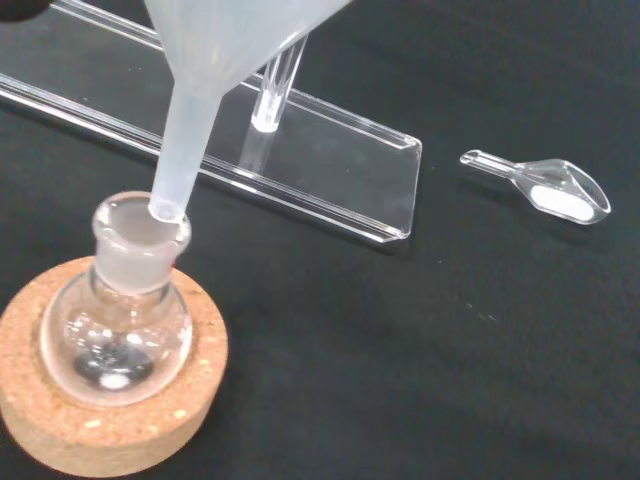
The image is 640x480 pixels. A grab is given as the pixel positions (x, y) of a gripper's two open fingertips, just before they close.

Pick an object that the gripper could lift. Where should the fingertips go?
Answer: [[501, 151], [505, 203]]

